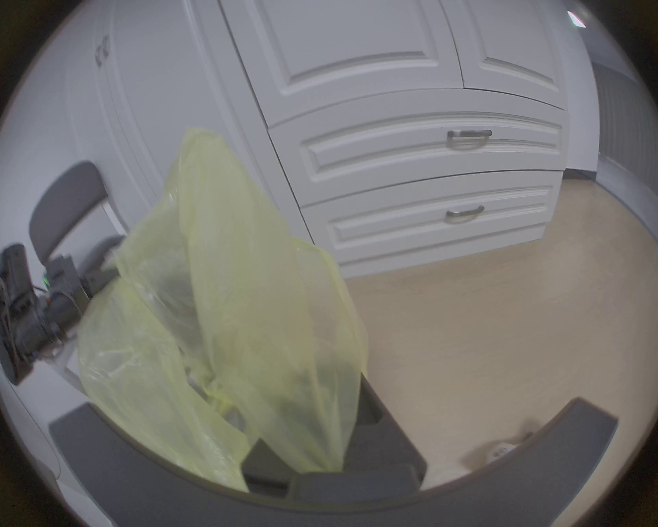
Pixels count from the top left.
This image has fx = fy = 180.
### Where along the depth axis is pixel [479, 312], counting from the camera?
Approx. 0.337 m

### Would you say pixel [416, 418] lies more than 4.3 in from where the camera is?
Yes

